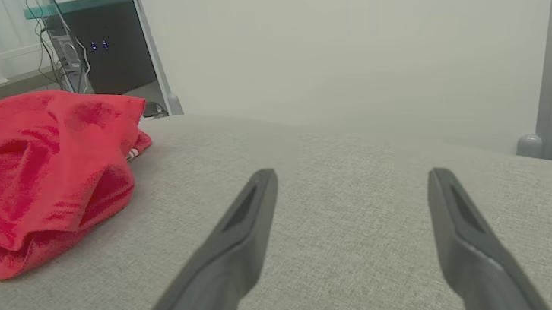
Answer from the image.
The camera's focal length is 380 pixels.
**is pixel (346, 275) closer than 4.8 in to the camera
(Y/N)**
N

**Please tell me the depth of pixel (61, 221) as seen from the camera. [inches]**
It's about 11.2 in away.

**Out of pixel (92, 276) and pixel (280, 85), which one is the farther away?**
pixel (280, 85)

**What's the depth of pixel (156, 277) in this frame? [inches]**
It's roughly 10.0 in from the lens.

